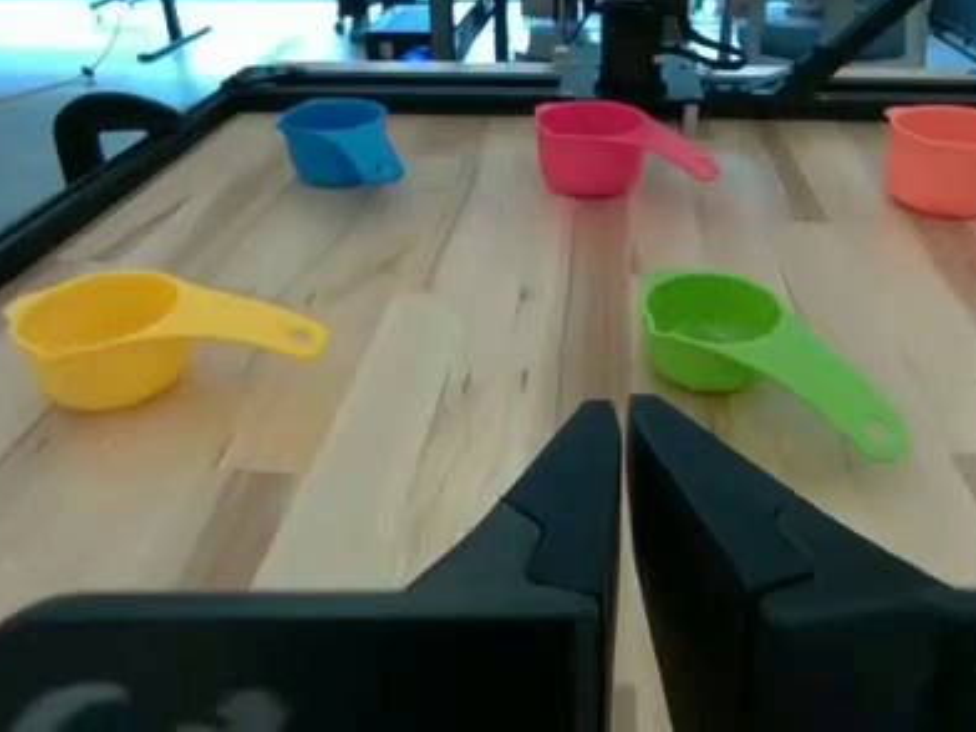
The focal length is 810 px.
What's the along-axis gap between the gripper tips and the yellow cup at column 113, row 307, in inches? Looks like 10.9 in.
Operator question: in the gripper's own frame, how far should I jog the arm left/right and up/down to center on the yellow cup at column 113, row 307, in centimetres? You'd move 22.6 cm left and 8.9 cm down.
